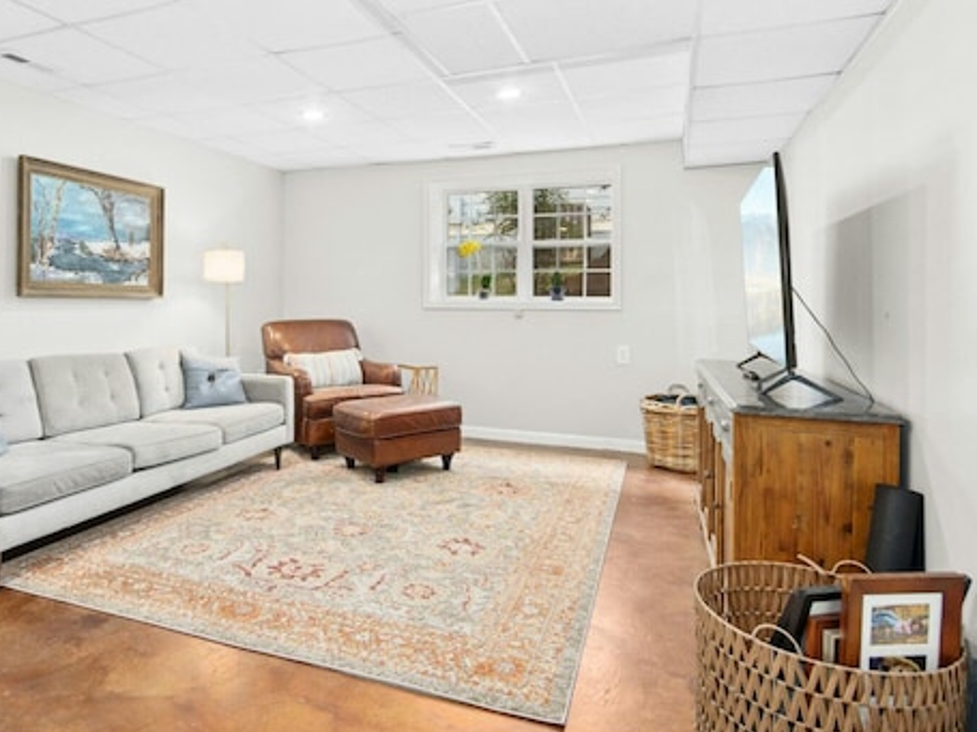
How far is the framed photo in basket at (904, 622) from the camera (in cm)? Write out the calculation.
Endpoints: (841, 622), (962, 622)
Real span ≈ 28.3 cm
Span in the image = 962 − 841 = 121 px
Focal length ≈ 680 px
Distance from the camera = focal length × real span ÷ span in the image = 680 × 28.3 ÷ 121 = 159.0 cm
